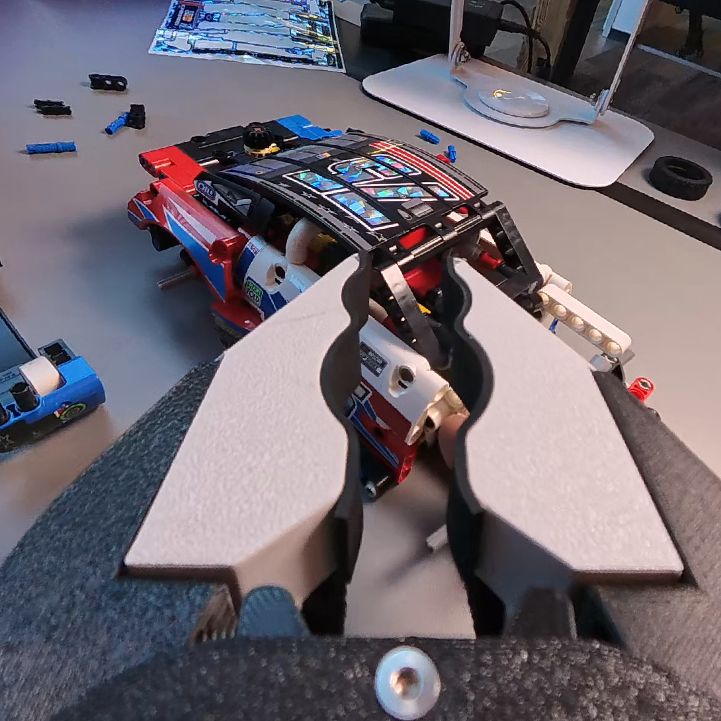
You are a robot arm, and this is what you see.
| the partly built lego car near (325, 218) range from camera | 0.178 meters |
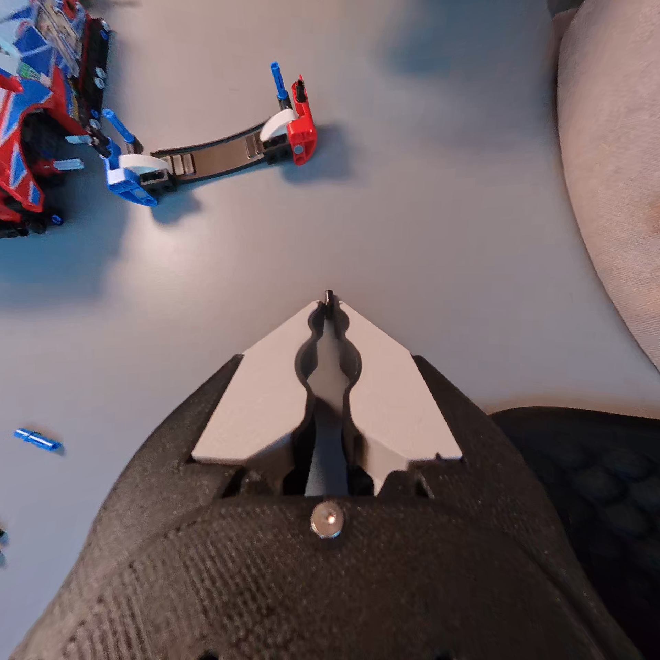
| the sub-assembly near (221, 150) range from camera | 0.177 meters |
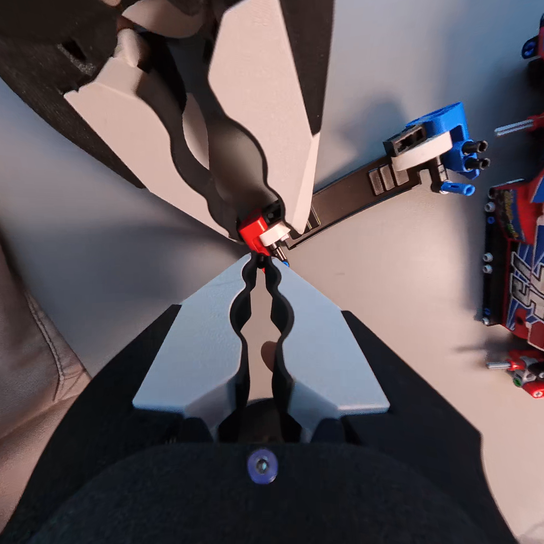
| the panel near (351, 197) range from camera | 0.162 meters |
